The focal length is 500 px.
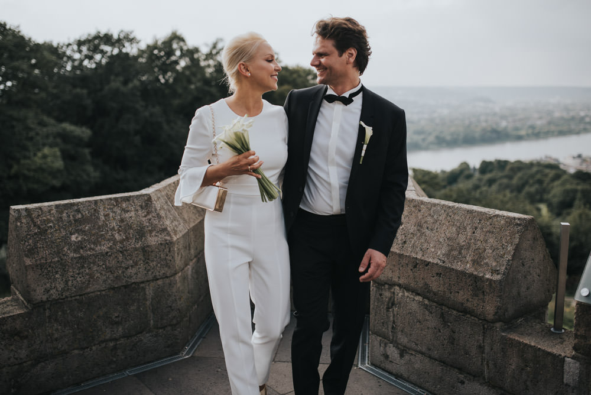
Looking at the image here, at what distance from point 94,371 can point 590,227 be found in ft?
138

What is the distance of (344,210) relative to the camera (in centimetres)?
241

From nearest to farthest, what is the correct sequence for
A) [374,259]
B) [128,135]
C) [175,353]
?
[374,259], [175,353], [128,135]

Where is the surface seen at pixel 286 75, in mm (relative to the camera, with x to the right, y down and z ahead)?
(-750, -9996, 40656)

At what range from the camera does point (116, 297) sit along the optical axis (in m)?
2.93

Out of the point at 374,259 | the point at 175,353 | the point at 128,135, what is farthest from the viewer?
the point at 128,135

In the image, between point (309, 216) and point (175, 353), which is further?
point (175, 353)

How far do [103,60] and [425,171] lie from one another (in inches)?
974

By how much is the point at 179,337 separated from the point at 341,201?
1549 mm

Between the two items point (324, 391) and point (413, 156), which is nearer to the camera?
point (324, 391)

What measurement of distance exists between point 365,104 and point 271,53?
511 mm

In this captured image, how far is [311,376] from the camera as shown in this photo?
2.49 m

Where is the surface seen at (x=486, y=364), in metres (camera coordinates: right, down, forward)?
(0.94, 0.83, 2.45)

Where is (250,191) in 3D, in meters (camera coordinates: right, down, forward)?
(-0.21, -0.03, 2.32)

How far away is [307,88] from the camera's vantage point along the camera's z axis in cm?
261

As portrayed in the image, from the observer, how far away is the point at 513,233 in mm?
2354

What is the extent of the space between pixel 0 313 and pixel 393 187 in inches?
84.8

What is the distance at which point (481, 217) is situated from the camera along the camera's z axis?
249cm

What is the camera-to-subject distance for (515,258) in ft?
7.68

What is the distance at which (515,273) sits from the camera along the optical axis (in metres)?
2.38

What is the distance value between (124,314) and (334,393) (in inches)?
51.8

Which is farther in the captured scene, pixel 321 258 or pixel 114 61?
pixel 114 61

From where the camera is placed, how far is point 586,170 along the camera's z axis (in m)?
46.2
